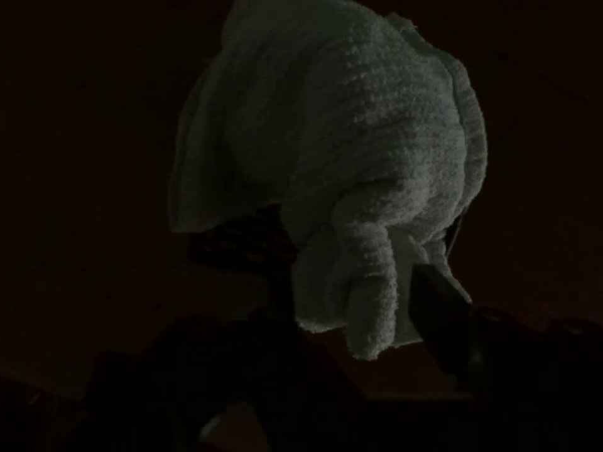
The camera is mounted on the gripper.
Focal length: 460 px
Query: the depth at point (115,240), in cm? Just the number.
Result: 38
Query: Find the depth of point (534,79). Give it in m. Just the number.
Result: 0.33
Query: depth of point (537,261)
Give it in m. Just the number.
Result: 0.40
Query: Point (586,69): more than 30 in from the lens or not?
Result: No
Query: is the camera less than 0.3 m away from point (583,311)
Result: No
